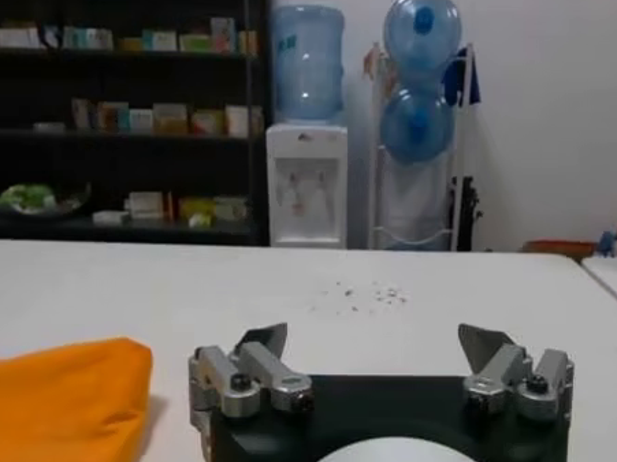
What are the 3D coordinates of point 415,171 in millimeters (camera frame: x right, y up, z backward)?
(468, 259, -1945)

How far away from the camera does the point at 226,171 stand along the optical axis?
6.702 ft

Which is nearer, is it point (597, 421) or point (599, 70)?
point (597, 421)

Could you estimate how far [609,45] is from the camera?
5.564ft

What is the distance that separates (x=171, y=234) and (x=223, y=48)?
760 millimetres

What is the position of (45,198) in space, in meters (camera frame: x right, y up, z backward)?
(-1.050, 0.129, -1.923)

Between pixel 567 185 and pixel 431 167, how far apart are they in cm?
60.4

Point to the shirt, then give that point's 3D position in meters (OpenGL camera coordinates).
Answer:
[21,406], at (-0.230, -0.142, -0.387)

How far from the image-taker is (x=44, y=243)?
0.759m

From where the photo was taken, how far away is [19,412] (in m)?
0.380

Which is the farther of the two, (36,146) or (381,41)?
(36,146)

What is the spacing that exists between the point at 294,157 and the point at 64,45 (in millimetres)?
954

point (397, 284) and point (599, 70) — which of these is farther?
point (599, 70)

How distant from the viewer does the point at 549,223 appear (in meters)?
1.941

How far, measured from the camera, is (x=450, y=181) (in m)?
1.922

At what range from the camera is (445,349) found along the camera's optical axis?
44.2 centimetres

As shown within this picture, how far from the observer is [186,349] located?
18.11 inches

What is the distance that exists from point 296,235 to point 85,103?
1.081 m
